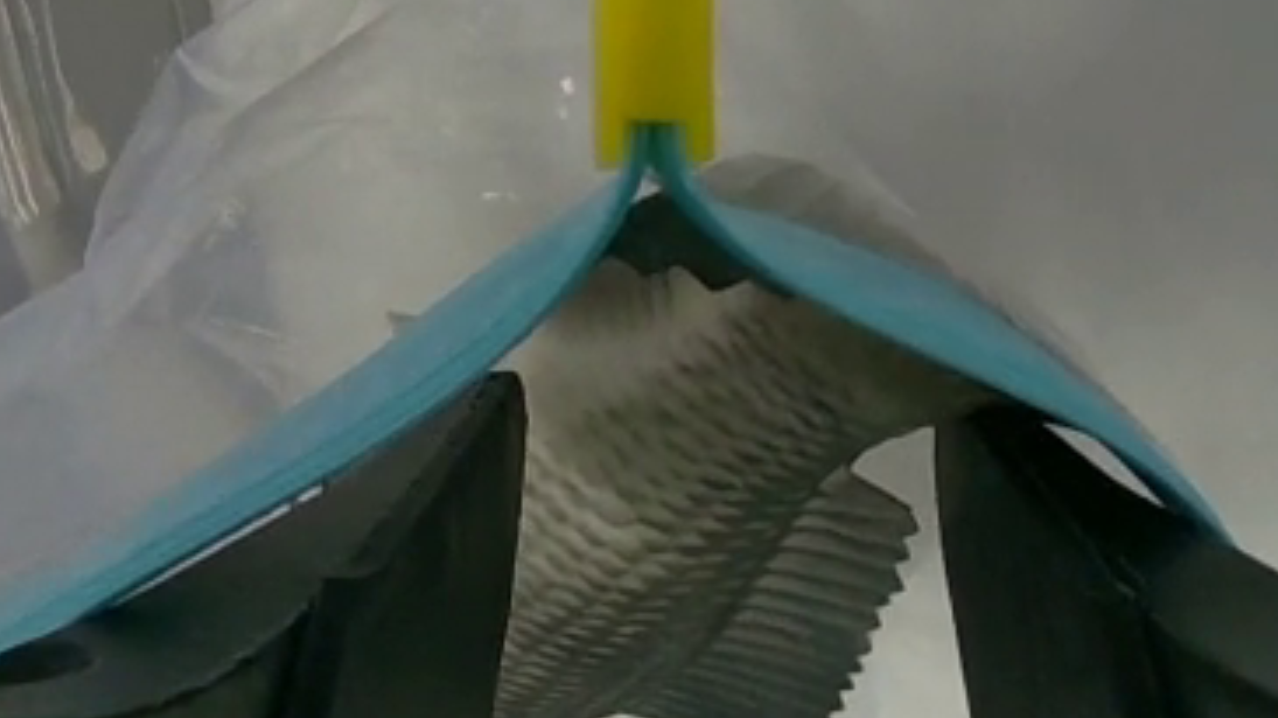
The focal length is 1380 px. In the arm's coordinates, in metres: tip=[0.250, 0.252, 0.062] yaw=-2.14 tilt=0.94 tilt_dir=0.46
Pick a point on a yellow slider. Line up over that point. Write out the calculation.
Yellow slider: at (653, 54)
Where the gripper would land: (726, 410)
Offset right in the picture ≈ -0.014 m
Offset up in the picture ≈ 0.037 m
Picture right, in the arm's axes = (cos(yaw), sin(yaw)) = (cos(-2.14), sin(-2.14)) = (-0.539, -0.842)
Picture up, in the arm's axes = (-sin(yaw), cos(yaw)) = (0.842, -0.539)
Move = offset right * picture right + offset up * picture up = -0.014 * (-0.539, -0.842) + 0.037 * (0.842, -0.539) = (0.039, -0.008) m
New position = tip + move = (0.250, 0.252) + (0.039, -0.008) = (0.289, 0.244) m
Distance to move = sqrt(0.039^2 + (-0.008)^2) = 0.040 m
Lined up to begin with (within 0.02 m)? 0.040 >= 0.02, so no
